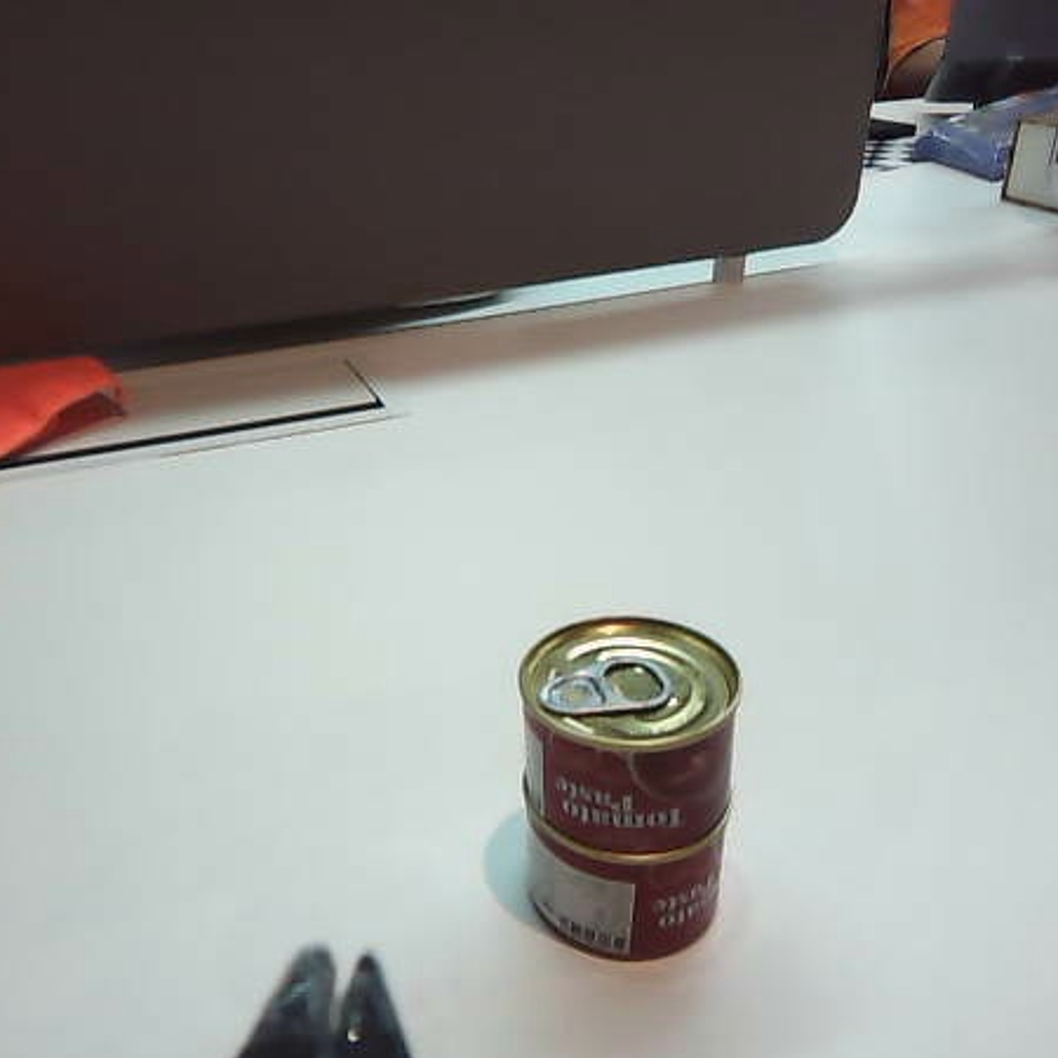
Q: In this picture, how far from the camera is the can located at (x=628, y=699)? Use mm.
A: Approximately 256 millimeters
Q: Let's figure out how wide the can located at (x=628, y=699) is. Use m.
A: Approximately 0.048 meters
